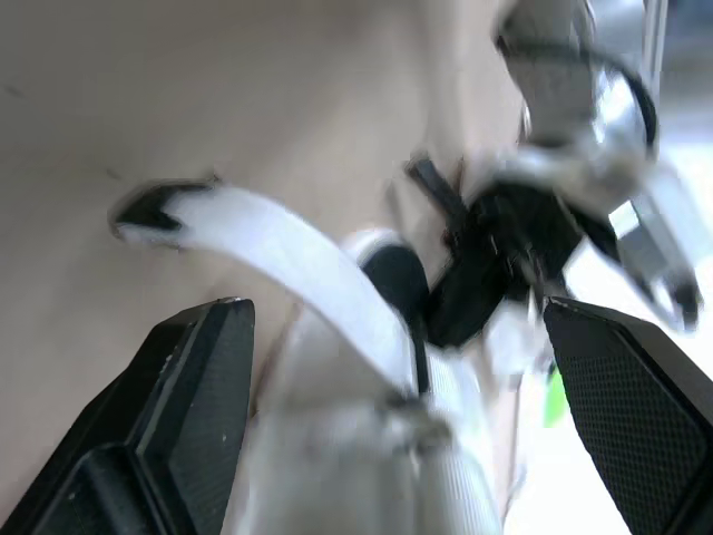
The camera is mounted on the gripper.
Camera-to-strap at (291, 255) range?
10 centimeters

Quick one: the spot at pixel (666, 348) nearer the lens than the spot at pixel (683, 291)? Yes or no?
Yes

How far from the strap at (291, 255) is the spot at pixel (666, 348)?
7 centimeters

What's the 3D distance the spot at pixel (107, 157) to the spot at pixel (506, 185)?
17 centimeters

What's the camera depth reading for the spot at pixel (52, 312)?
9 centimeters

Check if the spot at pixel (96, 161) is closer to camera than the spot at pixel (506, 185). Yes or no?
Yes

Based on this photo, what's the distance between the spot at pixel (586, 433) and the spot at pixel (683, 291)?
11 centimeters

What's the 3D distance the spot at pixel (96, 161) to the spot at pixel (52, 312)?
3 centimeters

